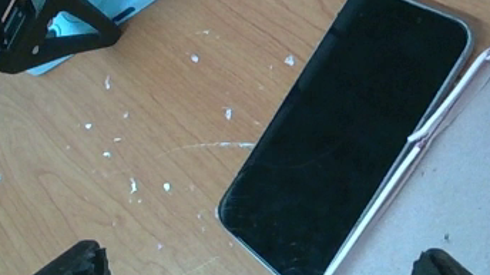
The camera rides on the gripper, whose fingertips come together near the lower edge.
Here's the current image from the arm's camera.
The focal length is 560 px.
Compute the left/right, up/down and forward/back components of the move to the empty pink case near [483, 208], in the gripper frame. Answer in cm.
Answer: Measured from the fingertips in the end effector's frame, the empty pink case near [483, 208] lies 9.2 centimetres to the right, 8.1 centimetres down and 11.0 centimetres forward.
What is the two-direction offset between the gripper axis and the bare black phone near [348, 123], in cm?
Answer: Move the gripper 4.2 centimetres to the right and 7.2 centimetres down.
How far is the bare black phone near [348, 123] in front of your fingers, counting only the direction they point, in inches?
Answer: 6.3 inches ahead.
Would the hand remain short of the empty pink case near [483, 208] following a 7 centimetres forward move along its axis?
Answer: Yes.
